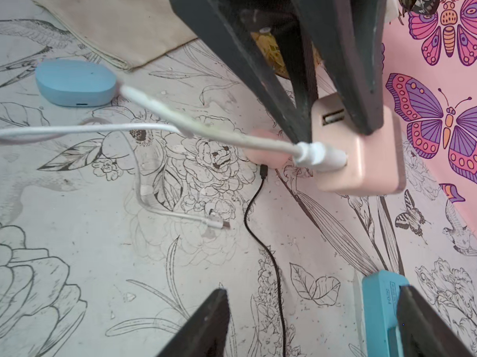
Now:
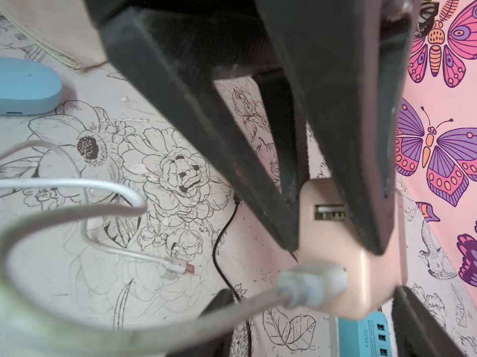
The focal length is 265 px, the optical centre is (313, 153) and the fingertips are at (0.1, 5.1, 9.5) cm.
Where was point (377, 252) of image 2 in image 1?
[367, 132]
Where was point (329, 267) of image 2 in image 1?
[332, 146]
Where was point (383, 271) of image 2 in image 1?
[377, 161]
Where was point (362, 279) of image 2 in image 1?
[358, 157]
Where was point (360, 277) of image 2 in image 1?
[356, 156]
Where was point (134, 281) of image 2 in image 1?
[181, 237]
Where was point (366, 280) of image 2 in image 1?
[361, 158]
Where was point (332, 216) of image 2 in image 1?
[335, 121]
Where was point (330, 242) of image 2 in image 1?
[334, 137]
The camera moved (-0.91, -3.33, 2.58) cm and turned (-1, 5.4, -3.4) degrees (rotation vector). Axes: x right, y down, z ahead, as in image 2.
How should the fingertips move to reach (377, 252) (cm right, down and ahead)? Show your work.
Same point in image 1: (367, 132)
Lens distortion: small
Without the rotation = (367, 132) rotated by (1, -5.4, 3.4) degrees = (343, 130)
Disparity in y = 130 - 252 = -122 px
Pixels from centre = 130 - 153 = -23 px
Depth = (focal length * move down - pixels from centre * move ahead) / disparity = (265 * (-3.33) - (-23) * 2.58) / (-122) = (-882.45 - (-59.34)) / (-122) = -823.11 / (-122) = 6.7 cm
Right of the camera = (x - centre x) * depth / focal length = (377 - 313) * 6.7 / 265 = 1.6 cm
Down from the camera = (y - centre y) * depth / focal length = (252 - 153) * 6.7 / 265 = 2.5 cm
Offset = (right, down, depth) - fingertips = (1.6, 2.5, 6.7) - (0.1, 5.1, 9.5) = (1.5, -2.6, -2.8) cm
Between the fingers? no
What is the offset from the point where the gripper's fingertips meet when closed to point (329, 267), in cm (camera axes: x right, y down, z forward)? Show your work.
Same point in image 1: (332, 146)
Lens distortion: small
Without the rotation = (332, 146) rotated by (1, -5.4, 3.4) degrees = (308, 142)
Disparity in y = 142 - 267 = -125 px
Pixels from centre = 142 - 153 = -11 px
Depth = (focal length * move down - pixels from centre * move ahead) / disparity = (265 * (-3.33) - (-11) * 2.58) / (-125) = (-882.45 - (-28.38)) / (-125) = -854.07 / (-125) = 6.8 cm
Right of the camera = (x - centre x) * depth / focal length = (329 - 313) * 6.8 / 265 = 0.4 cm
Down from the camera = (y - centre y) * depth / focal length = (267 - 153) * 6.8 / 265 = 2.9 cm
Offset = (right, down, depth) - fingertips = (0.4, 2.9, 6.8) - (0.1, 5.1, 9.5) = (0.3, -2.2, -2.7) cm
Between the fingers? no
